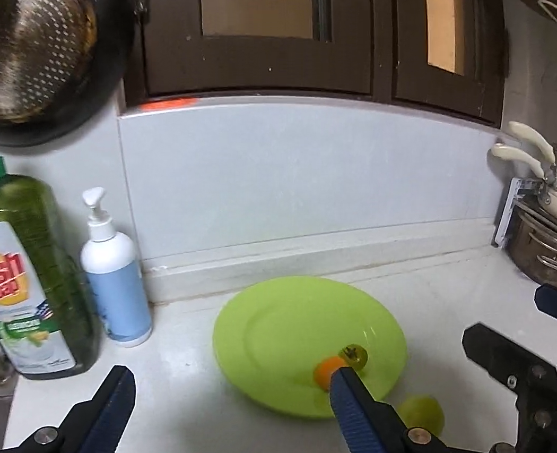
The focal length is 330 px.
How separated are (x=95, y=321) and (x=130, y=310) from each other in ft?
0.20

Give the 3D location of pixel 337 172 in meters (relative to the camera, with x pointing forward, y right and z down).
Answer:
(0.445, 0.082, -0.075)

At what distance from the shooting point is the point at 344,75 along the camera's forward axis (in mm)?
459

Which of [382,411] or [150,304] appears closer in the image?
[382,411]

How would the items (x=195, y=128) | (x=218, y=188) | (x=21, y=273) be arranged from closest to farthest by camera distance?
(x=21, y=273) < (x=195, y=128) < (x=218, y=188)

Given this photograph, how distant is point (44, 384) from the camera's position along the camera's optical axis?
263 millimetres

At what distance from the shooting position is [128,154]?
0.34 m

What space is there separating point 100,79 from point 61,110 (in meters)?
0.05

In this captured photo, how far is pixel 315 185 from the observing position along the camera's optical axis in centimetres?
44.1

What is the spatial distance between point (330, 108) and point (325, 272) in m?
0.24

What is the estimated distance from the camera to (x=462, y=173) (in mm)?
536

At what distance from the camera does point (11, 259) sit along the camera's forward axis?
20.7cm

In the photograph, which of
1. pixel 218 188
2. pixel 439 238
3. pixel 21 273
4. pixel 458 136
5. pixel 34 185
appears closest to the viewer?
pixel 21 273

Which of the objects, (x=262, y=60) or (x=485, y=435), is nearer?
(x=485, y=435)

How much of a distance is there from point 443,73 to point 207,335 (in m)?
0.60

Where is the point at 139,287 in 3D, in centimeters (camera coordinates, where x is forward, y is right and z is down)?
(31.9, -14.7, 6.2)

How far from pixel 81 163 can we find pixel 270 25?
0.32m

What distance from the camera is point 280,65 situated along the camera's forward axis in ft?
1.39

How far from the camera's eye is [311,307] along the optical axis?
0.41 metres

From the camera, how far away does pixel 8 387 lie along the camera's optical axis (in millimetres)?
255

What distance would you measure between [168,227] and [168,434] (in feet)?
0.80

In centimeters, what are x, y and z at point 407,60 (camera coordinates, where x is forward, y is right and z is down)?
(47.9, 22.7, -29.1)

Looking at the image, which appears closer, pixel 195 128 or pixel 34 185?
pixel 34 185
